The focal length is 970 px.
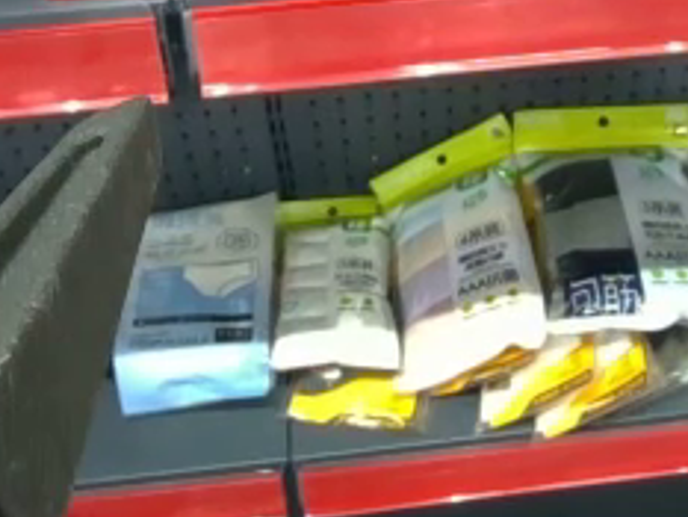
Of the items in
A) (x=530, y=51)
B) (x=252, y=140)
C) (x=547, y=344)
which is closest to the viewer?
(x=530, y=51)

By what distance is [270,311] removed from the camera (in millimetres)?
776

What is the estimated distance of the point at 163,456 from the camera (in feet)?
2.468

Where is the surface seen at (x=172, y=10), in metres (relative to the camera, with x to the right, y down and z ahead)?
(-0.076, -0.109, 0.430)

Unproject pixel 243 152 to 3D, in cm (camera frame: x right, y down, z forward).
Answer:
(-8.6, -9.2, 84.5)

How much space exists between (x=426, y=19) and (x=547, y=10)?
0.054m

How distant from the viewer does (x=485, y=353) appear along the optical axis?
0.708 metres

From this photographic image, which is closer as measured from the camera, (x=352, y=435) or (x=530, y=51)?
(x=530, y=51)

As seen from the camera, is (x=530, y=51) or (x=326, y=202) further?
(x=326, y=202)

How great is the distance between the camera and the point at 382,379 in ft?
2.469

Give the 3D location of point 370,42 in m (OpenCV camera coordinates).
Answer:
(0.011, -0.095, 0.425)

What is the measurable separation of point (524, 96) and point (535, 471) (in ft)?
1.028

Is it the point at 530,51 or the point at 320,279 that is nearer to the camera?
the point at 530,51

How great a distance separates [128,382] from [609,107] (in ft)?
1.469

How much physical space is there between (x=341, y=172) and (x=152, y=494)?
305mm

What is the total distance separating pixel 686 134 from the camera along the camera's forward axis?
79.9 cm

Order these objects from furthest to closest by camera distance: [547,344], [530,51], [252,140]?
1. [252,140]
2. [547,344]
3. [530,51]

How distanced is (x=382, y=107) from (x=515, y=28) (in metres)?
0.407

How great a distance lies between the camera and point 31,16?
434mm

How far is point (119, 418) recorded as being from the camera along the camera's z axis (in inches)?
30.39

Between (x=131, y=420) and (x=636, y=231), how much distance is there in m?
0.405

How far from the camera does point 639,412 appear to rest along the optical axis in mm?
703

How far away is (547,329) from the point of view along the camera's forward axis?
0.690 m
